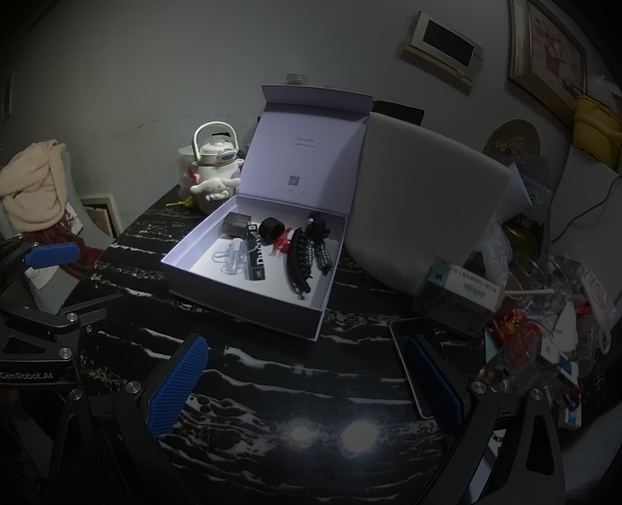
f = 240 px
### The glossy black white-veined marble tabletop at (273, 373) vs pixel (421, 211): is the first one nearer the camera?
Yes.

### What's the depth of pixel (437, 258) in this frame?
0.292 metres.

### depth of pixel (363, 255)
0.395 metres.

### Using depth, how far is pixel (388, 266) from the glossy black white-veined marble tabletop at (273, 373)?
0.237 metres.

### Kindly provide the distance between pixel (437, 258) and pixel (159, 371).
0.325 metres.

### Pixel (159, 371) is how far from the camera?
0.075 metres.

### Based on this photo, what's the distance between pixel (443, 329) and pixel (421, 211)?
0.178 metres.

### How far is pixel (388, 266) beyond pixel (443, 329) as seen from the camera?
0.055 metres.

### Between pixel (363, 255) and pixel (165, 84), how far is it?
0.772 metres.

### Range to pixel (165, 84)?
0.488 metres.

